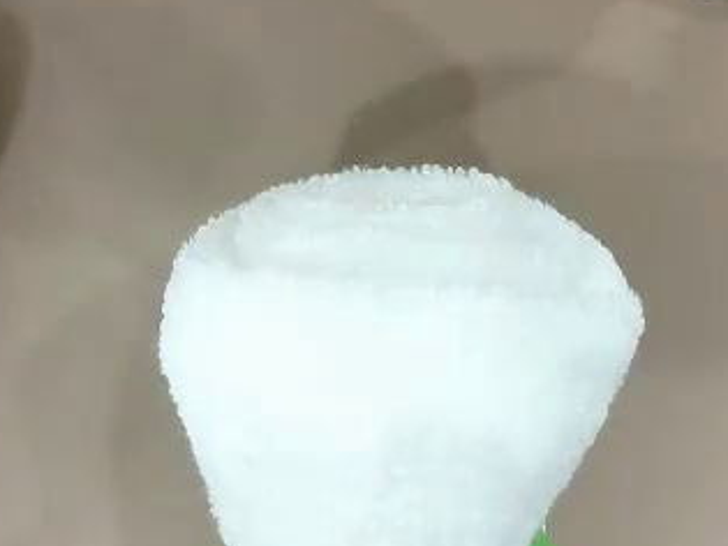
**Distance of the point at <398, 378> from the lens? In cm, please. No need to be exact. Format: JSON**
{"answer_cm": 10}

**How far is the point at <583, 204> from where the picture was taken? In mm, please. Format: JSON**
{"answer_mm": 188}

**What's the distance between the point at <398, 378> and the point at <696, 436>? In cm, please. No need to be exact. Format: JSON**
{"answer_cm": 13}

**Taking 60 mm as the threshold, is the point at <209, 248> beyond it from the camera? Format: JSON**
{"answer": true}

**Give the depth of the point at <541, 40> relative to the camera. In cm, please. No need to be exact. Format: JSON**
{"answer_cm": 18}

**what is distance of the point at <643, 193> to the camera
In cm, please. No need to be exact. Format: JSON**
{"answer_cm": 19}

